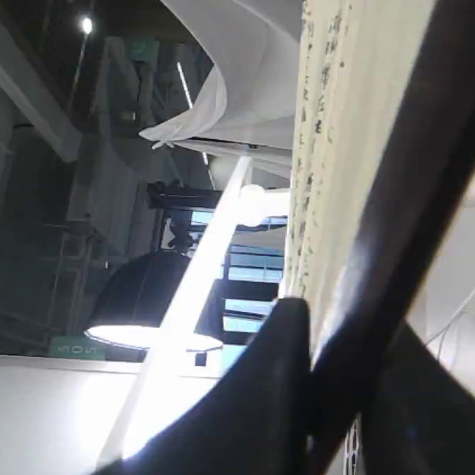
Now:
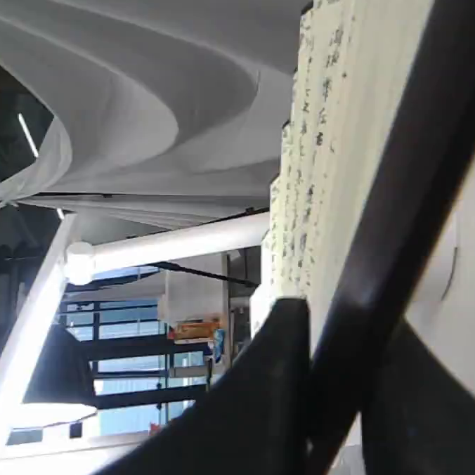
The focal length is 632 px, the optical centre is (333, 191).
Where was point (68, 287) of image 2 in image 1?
[238, 227]
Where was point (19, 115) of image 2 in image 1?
[177, 63]
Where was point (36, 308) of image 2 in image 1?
[211, 245]
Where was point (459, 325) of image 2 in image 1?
out of view
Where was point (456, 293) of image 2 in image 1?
out of view
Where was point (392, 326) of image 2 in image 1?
on the gripper
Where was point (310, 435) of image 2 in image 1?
on the gripper
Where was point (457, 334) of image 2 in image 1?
out of view
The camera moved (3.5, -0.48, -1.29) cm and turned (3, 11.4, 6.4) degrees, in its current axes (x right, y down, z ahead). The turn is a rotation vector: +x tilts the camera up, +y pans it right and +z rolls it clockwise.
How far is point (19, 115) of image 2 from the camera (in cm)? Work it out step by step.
In image 1: (177, 63)
Lens distortion: small
Corrected for the turn = (177, 63) rotated by (-3, -11.4, -6.4) degrees = (24, 116)
Disparity in x = 24 - 19 = 5 px, too small to triangulate
Depth by eye ≈ 540.4 cm
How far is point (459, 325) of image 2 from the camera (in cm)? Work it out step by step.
In image 1: out of view, so can't triangulate
Depth by eye ≈ 52.5 cm
